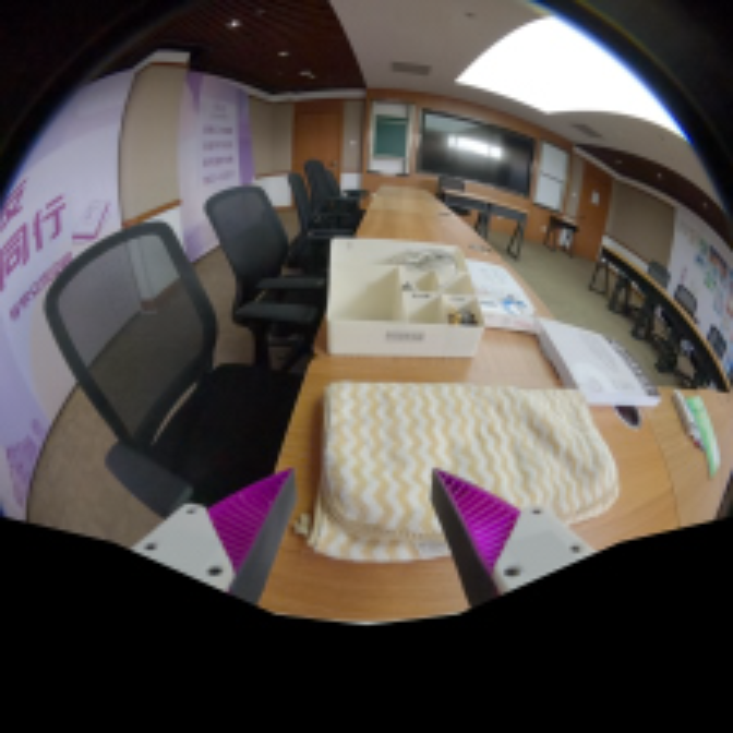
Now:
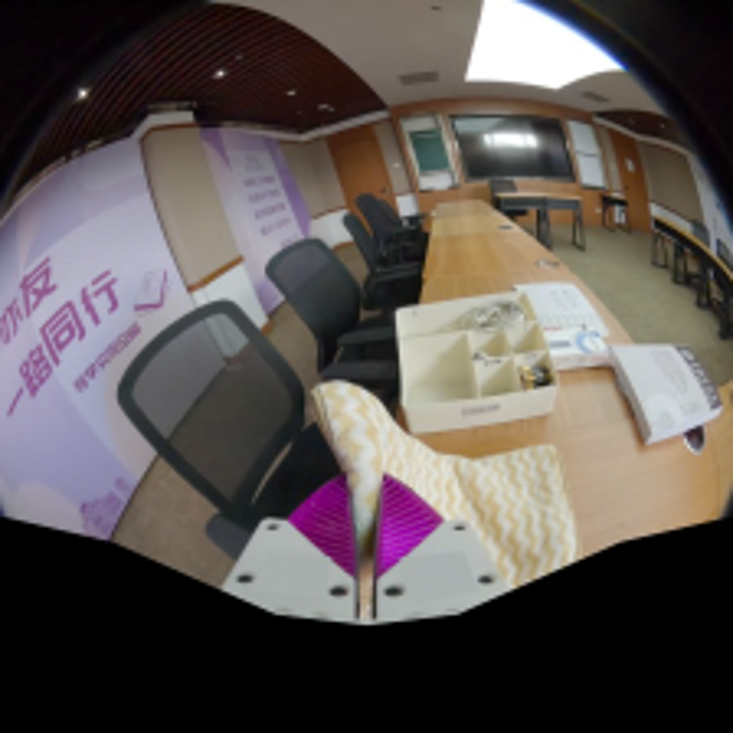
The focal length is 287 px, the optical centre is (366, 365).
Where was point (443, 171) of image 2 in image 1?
[396, 158]
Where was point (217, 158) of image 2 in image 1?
[189, 100]
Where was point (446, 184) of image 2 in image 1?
[395, 171]
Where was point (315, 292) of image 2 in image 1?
[245, 236]
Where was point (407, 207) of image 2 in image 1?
[349, 183]
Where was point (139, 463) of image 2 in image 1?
[52, 403]
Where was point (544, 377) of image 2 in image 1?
[470, 319]
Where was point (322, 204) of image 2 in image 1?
[268, 165]
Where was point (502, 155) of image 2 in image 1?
[461, 157]
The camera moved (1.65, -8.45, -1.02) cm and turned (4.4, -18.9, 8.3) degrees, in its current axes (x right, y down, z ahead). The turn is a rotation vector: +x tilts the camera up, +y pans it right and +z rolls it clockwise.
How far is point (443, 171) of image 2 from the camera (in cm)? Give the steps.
Match in image 1: (396, 158)
Lens distortion: too large to triangulate
Estimated depth ≈ 417.8 cm
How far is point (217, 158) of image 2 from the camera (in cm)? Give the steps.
Match in image 1: (189, 100)
Lens distortion: too large to triangulate
Estimated depth ≈ 219.4 cm
